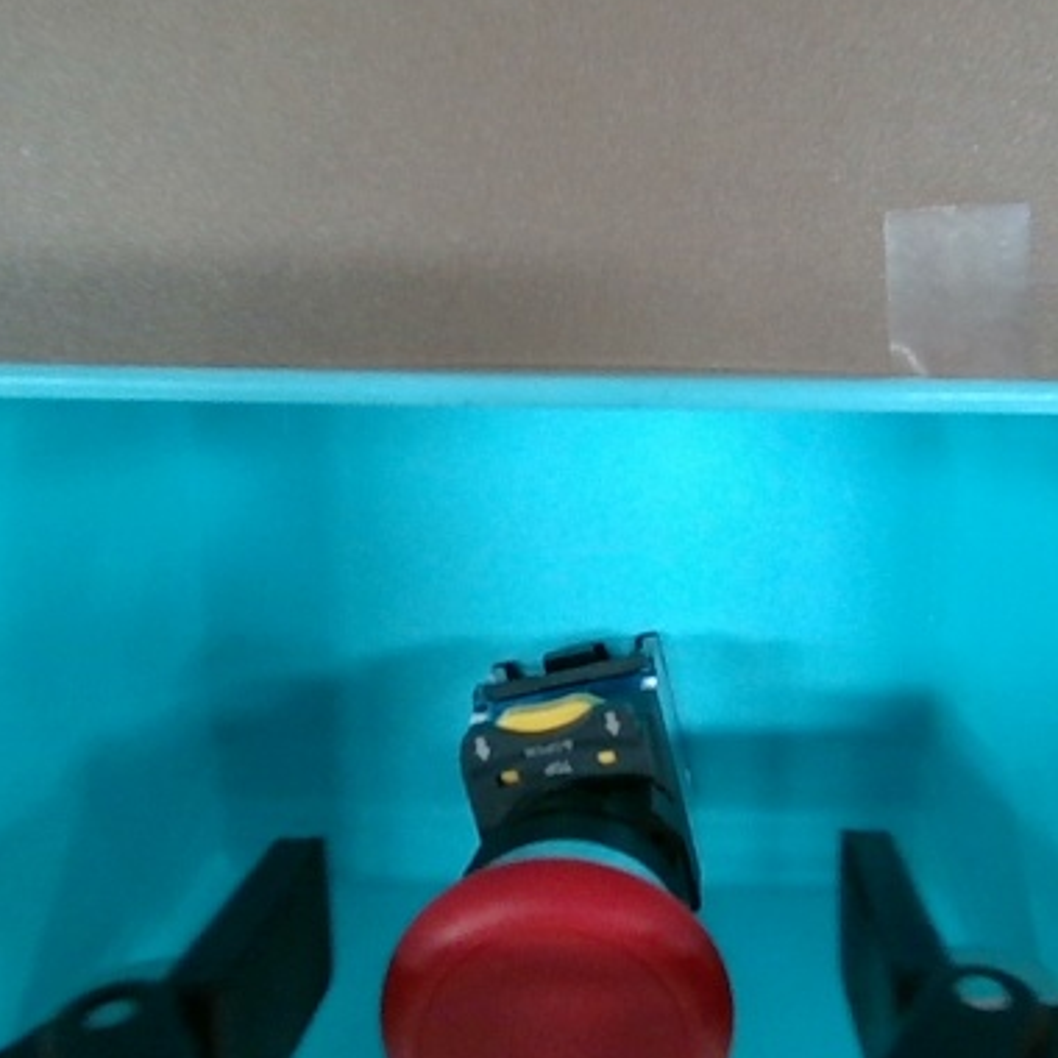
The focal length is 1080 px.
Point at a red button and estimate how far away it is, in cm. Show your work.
Pixel: (555, 987)
Opposite edges: (385, 992), (730, 992)
Size in the image = 730 - 385 = 345 px
Physical size ≈ 3.7 cm
Distance = focal length × physical size / size in the image = 1080 × 3.7 / 345 = 11.6 cm
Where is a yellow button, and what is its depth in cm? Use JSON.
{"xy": [530, 719], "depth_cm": 15.6}
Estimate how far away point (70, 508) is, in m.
0.147
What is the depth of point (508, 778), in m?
0.150
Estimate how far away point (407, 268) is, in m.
0.178
